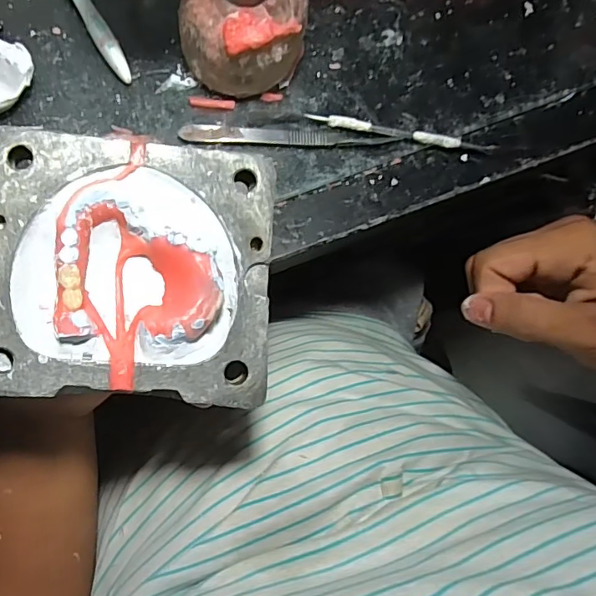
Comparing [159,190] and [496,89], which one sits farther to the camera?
[496,89]

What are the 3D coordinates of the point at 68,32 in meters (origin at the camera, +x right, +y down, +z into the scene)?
(-0.155, -0.178, 0.305)

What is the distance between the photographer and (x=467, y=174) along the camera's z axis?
34.2 cm

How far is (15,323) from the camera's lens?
0.616ft

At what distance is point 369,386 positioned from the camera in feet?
1.056

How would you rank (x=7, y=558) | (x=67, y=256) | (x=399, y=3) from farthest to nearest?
(x=399, y=3)
(x=7, y=558)
(x=67, y=256)

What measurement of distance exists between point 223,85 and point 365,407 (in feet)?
0.722

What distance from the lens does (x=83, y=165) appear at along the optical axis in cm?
20.3

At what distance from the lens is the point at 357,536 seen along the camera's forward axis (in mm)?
254

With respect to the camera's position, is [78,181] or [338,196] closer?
[78,181]

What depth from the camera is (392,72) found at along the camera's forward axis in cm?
34.3

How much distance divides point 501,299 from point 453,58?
0.559 ft

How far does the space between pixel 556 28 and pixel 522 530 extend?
0.318 metres

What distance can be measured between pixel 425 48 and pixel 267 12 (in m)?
0.125

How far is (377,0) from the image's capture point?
35.2cm

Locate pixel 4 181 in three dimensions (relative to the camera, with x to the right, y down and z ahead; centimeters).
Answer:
(-12.7, -5.0, 19.1)

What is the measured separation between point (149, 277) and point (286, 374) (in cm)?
13.1

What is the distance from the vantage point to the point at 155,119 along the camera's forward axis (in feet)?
1.009

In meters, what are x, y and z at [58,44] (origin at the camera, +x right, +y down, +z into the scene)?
(-0.161, -0.169, 0.303)

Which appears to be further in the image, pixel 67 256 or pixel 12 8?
pixel 12 8

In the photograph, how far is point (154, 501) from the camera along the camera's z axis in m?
0.288

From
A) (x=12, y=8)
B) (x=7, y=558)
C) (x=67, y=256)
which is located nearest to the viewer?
(x=67, y=256)

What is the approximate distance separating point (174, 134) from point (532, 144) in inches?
9.01
